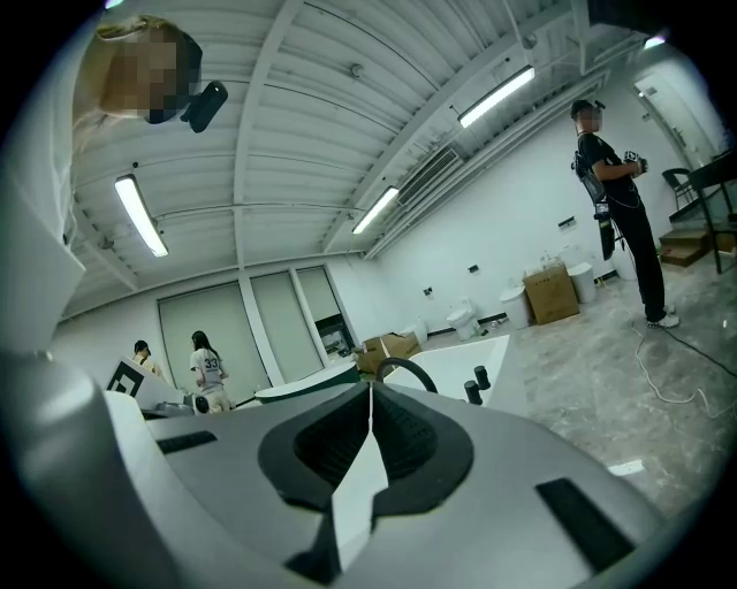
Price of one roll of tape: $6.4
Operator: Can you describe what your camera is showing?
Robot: A fisheye view over a gripper shows a white room with a marble-look floor, several people, cardboard boxes and toilets along the wall.
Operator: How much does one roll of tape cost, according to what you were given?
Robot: $6.4
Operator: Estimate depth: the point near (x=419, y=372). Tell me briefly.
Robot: The depth is 0.39 m.
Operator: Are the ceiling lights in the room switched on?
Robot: Yes, they are.
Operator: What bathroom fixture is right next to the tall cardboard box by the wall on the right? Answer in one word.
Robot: Toilet
